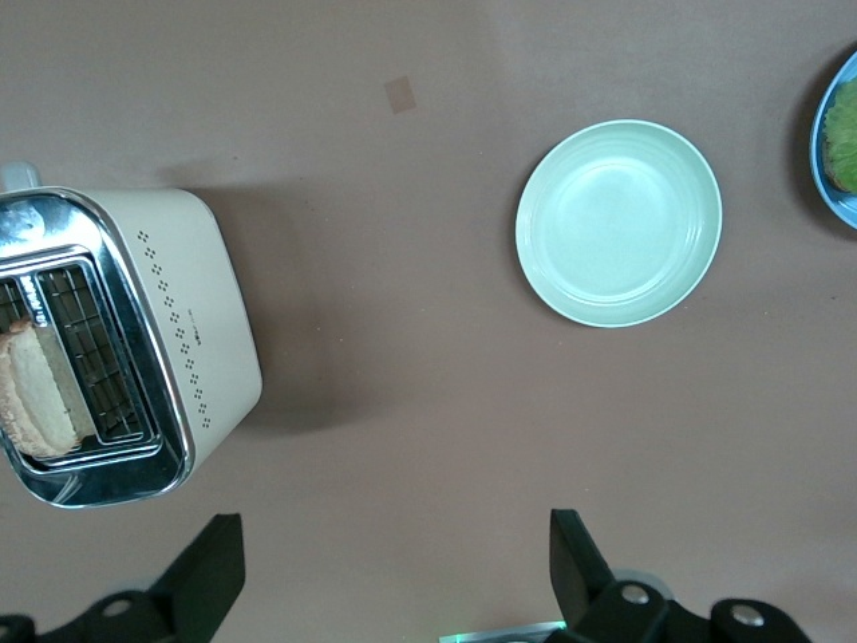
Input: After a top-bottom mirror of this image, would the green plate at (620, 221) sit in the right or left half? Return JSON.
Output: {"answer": "right"}
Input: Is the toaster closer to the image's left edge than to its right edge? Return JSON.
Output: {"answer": "yes"}
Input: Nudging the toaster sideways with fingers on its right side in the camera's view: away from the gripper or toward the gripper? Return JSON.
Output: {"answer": "away from the gripper"}
